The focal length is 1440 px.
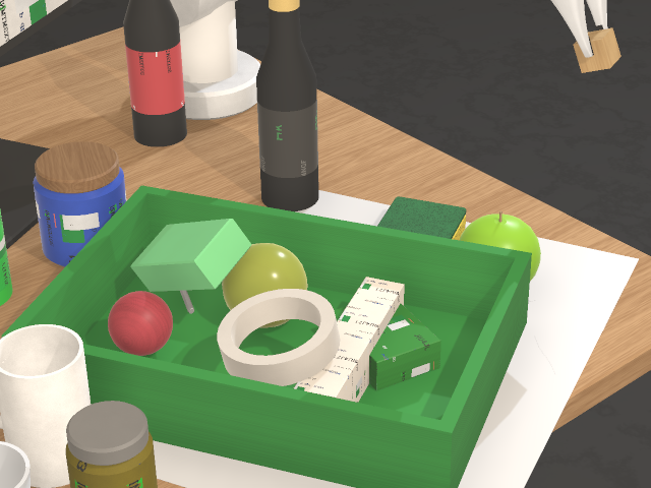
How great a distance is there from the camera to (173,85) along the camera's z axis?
157.3 cm

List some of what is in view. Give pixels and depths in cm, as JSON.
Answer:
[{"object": "cube", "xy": [600, 51], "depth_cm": 133.3}, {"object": "jar", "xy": [75, 196], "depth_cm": 134.8}, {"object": "ball", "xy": [140, 323], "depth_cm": 123.3}]

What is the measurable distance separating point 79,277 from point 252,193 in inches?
11.71

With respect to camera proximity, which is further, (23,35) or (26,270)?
(23,35)

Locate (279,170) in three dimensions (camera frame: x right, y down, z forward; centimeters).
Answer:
(-4.7, -7.4, 145.5)

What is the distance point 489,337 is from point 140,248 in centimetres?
38.1

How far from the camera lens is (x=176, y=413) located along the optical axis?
114.9 centimetres

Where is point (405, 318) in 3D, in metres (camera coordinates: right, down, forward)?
(0.070, 0.065, 1.258)

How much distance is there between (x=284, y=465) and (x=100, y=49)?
0.848 metres

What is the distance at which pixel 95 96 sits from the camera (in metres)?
1.715

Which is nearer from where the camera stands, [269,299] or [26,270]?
[269,299]

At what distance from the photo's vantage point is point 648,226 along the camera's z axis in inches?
102.93

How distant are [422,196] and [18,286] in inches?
16.70

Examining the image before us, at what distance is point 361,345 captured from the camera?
3.941 feet

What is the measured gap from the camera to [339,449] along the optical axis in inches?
43.65

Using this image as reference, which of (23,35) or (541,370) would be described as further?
(23,35)

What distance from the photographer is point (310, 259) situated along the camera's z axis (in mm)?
1340

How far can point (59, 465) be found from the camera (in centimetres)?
111.8
